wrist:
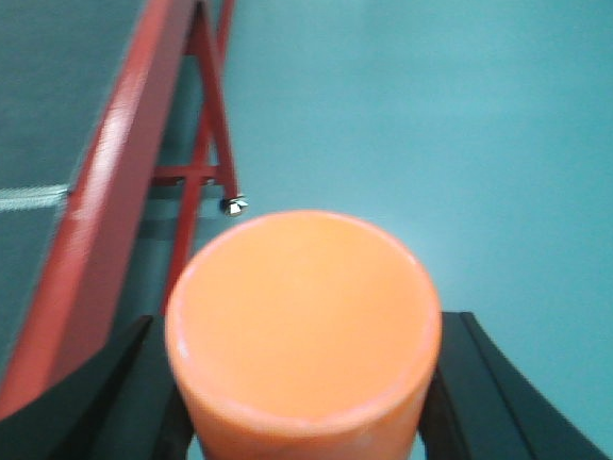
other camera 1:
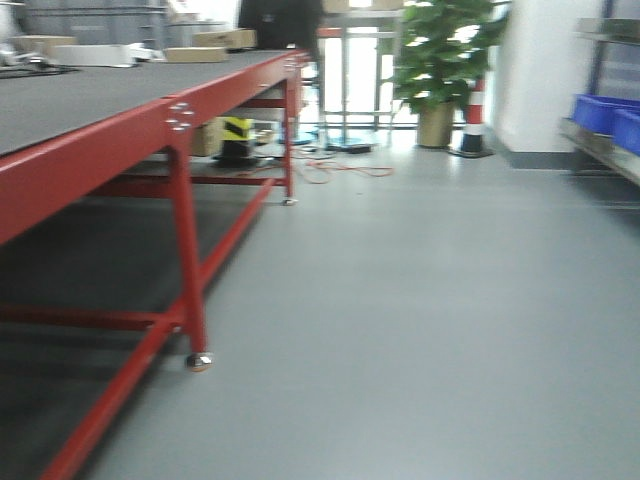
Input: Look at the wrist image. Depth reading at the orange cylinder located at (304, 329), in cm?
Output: 9.8 centimeters.
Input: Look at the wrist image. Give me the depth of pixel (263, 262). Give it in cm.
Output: 10.8 centimeters.
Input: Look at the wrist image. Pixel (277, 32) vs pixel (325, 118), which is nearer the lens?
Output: Pixel (325, 118).
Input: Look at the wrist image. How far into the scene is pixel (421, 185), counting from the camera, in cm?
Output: 148.5 centimeters.
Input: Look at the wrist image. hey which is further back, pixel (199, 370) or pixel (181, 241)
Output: Pixel (181, 241).
